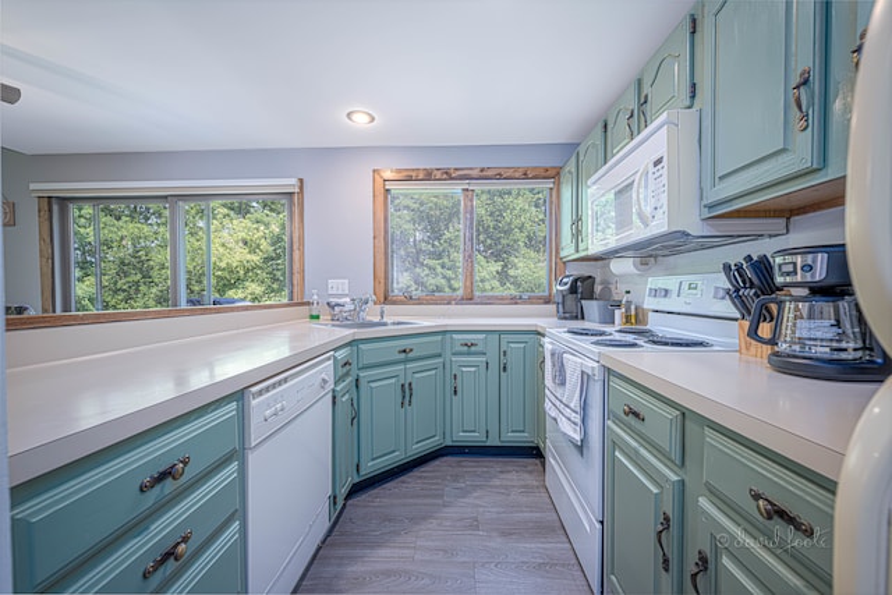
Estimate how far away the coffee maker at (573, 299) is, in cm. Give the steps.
Edge pixels: (575, 274), (575, 319)
True span ≈ 32.3 cm
Apparent span = 319 - 274 = 45 px
Focal length ≈ 360 px
Depth = focal length × true span / apparent span = 360 × 32.3 / 45 = 258.4 cm
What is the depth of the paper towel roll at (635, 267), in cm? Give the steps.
Edge pixels: (609, 265), (655, 263)
True span ≈ 26.5 cm
Apparent span = √((655 - 609)² + (265 - 263)²) = 46 px
Depth = focal length × true span / apparent span = 360 × 26.5 / 46 = 207.4 cm
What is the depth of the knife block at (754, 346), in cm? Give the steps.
Edge pixels: (761, 323), (761, 359)
True span ≈ 11.5 cm
Apparent span = 359 - 323 = 36 px
Depth = focal length × true span / apparent span = 360 × 11.5 / 36 = 115.0 cm
